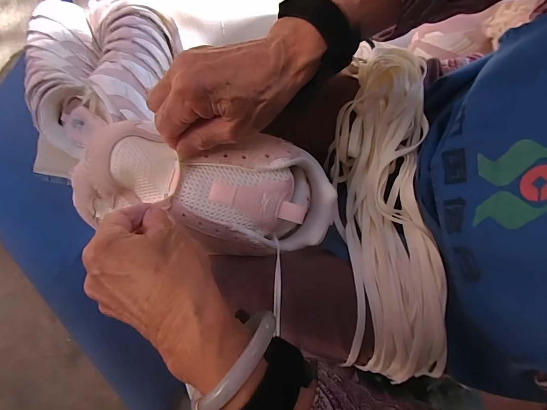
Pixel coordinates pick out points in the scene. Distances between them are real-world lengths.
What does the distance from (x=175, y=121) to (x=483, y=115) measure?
0.236 m

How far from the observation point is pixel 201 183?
274 millimetres

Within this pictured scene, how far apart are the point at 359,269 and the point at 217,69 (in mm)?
222

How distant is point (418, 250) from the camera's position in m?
0.307

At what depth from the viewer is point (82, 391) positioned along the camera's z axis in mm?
679

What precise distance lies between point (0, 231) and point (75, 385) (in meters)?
0.352

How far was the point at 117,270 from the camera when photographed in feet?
0.632

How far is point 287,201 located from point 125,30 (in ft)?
1.962

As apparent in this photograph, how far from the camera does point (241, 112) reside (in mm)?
225

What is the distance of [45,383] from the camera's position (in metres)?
0.686

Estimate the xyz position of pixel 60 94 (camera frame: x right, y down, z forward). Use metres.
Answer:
(-0.443, -0.232, 0.683)

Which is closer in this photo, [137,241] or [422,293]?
[137,241]

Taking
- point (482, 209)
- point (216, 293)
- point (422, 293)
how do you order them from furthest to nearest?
point (422, 293)
point (482, 209)
point (216, 293)

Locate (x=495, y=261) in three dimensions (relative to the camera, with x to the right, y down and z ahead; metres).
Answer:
(0.160, 0.040, 0.230)

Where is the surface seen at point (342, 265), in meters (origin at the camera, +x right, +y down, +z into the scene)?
(0.069, 0.060, 0.324)

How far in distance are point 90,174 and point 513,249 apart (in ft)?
1.110

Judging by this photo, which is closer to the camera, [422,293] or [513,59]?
[513,59]

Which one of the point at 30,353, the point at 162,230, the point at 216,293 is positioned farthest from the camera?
the point at 30,353

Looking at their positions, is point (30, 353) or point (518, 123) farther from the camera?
point (30, 353)

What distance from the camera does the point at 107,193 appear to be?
0.969ft

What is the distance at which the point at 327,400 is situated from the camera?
179mm

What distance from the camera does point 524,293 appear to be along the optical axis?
8.28 inches
